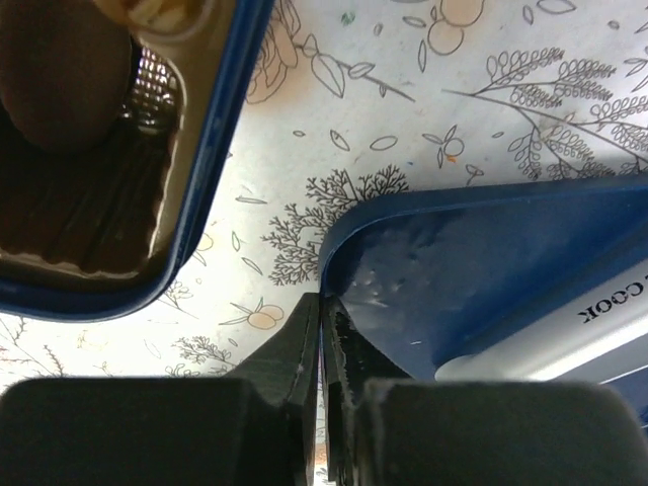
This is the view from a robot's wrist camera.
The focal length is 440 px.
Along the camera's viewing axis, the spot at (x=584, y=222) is 14.0 cm out.
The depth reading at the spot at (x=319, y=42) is 10.2 cm.
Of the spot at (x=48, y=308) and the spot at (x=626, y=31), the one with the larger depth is the spot at (x=626, y=31).
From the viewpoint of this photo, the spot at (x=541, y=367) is 15.2 cm away.
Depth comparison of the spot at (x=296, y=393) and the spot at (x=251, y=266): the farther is the spot at (x=251, y=266).
